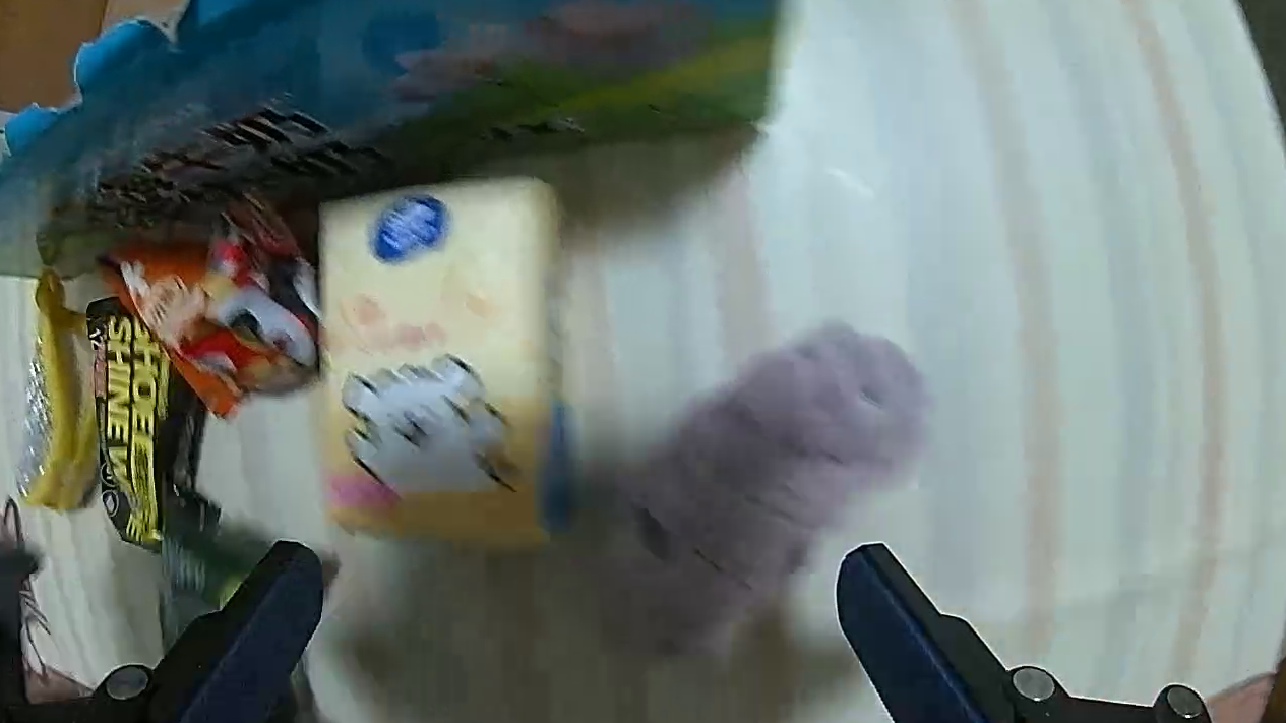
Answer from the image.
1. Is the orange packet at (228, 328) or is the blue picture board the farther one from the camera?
The orange packet
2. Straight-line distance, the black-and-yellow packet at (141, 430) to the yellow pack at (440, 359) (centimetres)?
Roughly 13.9cm
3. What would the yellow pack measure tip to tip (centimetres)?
Roughly 8.7cm
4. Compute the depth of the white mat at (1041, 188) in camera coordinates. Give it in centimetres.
Roughly 14.3cm
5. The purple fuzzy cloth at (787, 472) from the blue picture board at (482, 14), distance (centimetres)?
Roughly 13.2cm
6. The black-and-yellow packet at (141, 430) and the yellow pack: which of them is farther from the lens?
The black-and-yellow packet
